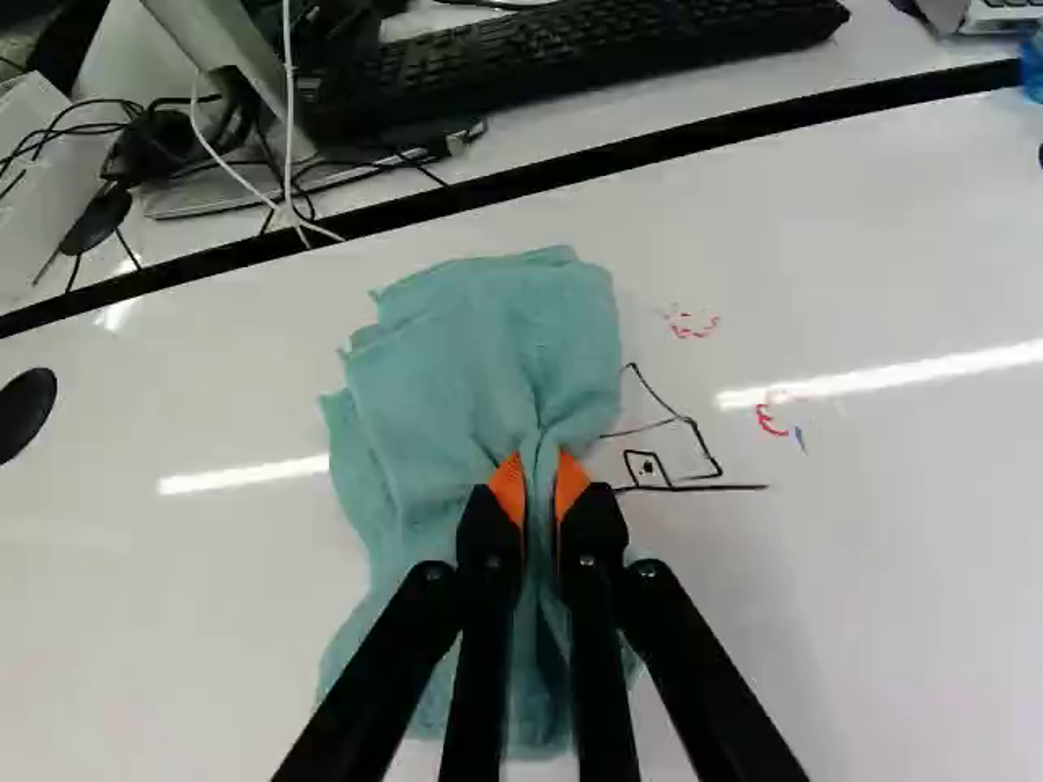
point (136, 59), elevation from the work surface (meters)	0.09
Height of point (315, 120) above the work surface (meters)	0.04
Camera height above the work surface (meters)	0.21
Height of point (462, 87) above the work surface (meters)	0.03
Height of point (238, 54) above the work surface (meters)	0.10
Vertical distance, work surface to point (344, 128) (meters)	0.03
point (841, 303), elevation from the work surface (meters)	0.00
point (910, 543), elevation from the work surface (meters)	0.00
